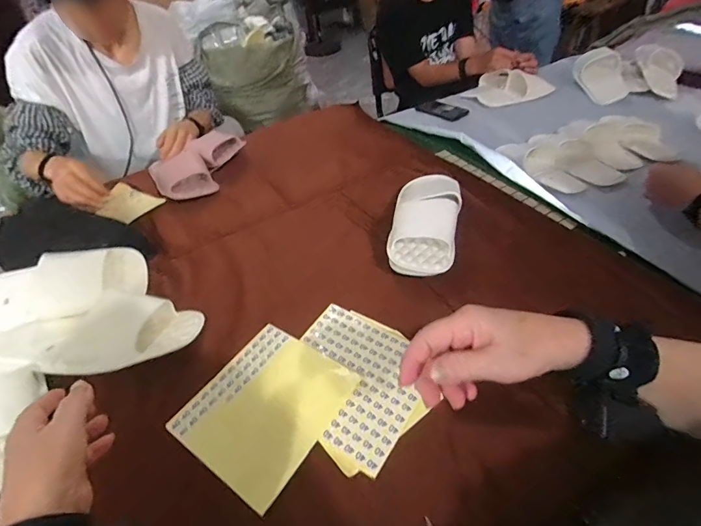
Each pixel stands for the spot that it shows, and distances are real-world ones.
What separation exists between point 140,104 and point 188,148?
277mm

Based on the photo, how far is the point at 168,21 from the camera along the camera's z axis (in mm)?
1003

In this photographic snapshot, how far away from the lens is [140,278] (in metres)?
0.597

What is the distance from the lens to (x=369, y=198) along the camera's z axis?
0.821 m

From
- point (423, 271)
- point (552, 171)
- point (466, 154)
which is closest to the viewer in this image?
point (423, 271)

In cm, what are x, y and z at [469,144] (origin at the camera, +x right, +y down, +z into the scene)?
(30.6, -30.5, 101.6)

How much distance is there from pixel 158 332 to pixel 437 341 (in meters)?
0.398

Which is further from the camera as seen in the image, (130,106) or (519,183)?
(130,106)

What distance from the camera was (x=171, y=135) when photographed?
35.91 inches

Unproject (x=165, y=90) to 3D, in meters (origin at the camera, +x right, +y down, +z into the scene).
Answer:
(-0.491, -0.458, 1.050)

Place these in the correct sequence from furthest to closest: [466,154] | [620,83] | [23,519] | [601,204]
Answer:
[620,83] → [466,154] → [601,204] → [23,519]

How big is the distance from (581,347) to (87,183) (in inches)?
33.04

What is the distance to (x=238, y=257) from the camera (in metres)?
0.664

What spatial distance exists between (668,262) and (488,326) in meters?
0.630

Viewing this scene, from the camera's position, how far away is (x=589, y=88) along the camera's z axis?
1421mm

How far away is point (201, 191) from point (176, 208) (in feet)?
0.214

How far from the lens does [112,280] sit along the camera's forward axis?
1.916ft

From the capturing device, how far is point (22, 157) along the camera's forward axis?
0.874 metres

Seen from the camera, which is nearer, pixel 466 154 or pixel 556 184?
pixel 556 184

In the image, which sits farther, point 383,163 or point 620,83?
point 620,83

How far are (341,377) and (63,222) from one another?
570 mm

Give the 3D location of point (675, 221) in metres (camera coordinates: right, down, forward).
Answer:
(0.589, -0.076, 0.716)

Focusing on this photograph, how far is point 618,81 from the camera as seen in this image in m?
1.327
